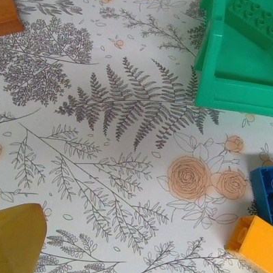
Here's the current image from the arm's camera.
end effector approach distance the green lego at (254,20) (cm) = 25.3
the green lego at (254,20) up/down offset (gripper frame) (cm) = up: 3.9
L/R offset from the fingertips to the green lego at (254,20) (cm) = right: 9.3
